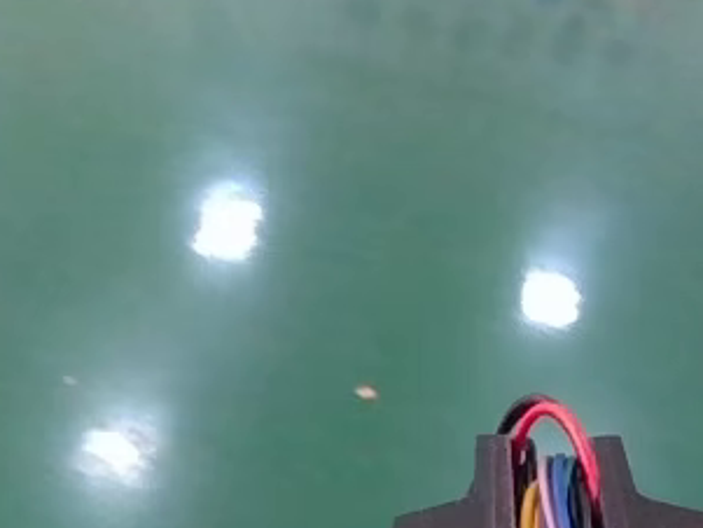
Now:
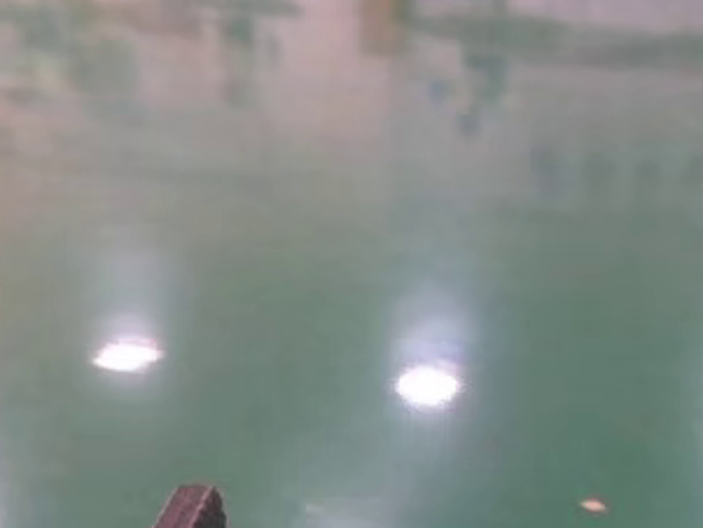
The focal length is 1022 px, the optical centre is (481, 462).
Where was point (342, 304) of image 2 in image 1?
[129, 150]
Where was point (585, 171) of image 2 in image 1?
[401, 28]
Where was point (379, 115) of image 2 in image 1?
out of view
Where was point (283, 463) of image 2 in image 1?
[55, 322]
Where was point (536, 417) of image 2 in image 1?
[328, 290]
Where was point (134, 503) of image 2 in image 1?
out of view
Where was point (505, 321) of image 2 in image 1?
[305, 184]
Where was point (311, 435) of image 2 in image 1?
[88, 293]
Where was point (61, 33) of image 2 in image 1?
out of view
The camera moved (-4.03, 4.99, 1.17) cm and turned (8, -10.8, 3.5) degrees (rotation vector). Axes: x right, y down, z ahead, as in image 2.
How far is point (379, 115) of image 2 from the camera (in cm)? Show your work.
In image 1: out of view, so can't triangulate
Estimated depth ~ 383.6 cm
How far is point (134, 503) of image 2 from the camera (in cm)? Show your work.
In image 1: out of view, so can't triangulate
Estimated depth ~ 192.9 cm
